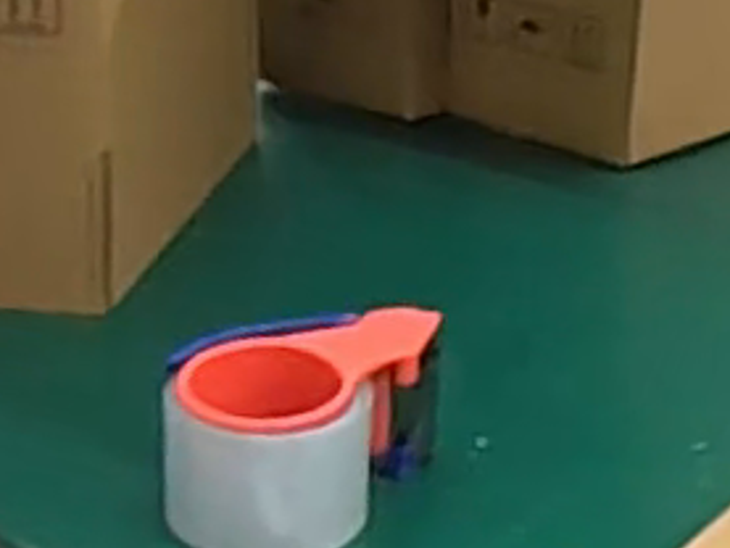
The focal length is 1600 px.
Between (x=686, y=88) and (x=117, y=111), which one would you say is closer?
(x=117, y=111)

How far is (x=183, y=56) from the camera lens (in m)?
1.100

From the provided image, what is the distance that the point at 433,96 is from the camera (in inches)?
54.85

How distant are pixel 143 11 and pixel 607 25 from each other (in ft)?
1.431

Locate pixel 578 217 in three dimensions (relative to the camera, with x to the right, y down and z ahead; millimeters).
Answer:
(167, -45, 1256)

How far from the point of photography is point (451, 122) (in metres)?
1.402

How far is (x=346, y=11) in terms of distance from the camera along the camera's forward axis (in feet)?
4.661

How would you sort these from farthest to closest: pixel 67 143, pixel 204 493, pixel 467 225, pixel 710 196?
pixel 710 196, pixel 467 225, pixel 67 143, pixel 204 493

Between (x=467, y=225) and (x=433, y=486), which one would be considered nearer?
(x=433, y=486)

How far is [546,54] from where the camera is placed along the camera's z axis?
4.362 feet

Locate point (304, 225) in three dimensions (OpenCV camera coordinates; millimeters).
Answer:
(-44, -36, 1171)

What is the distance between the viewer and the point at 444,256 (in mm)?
1153

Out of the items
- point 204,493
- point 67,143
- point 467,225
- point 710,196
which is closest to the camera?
point 204,493

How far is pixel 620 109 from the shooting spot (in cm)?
128.3

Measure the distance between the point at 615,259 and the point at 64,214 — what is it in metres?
0.431

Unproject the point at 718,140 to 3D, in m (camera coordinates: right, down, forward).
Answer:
(0.309, -0.117, 1.402)

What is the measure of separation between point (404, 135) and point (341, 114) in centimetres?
7.6

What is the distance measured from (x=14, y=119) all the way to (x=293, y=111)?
0.500 meters

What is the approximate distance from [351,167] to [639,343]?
38.6cm

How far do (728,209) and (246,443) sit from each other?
70.0cm

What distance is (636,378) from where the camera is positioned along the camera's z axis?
91.9cm

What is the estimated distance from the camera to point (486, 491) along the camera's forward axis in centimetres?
78.7

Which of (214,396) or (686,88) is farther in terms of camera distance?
(686,88)
